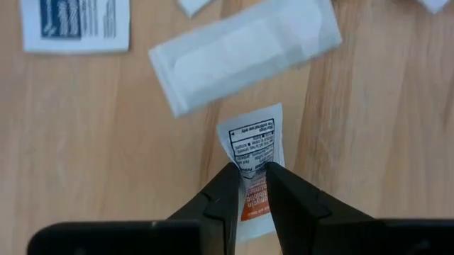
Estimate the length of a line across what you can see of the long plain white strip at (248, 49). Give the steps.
True span ≈ 3.4 cm
Edges: (233, 15), (261, 79)
Span in pixels = √((261 - 233)² + (79 - 15)²) = 70 px
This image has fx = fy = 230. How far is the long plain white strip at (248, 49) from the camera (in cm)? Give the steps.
Depth = focal length · true span / span in pixels = 230 · 3.4 / 70 = 11.2 cm
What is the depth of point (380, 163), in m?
0.115
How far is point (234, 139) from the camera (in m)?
0.106
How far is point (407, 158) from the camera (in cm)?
11.5
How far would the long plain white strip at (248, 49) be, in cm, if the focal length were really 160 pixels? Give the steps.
Depth = focal length · true span / span in pixels = 160 · 3.4 / 70 = 7.8 cm
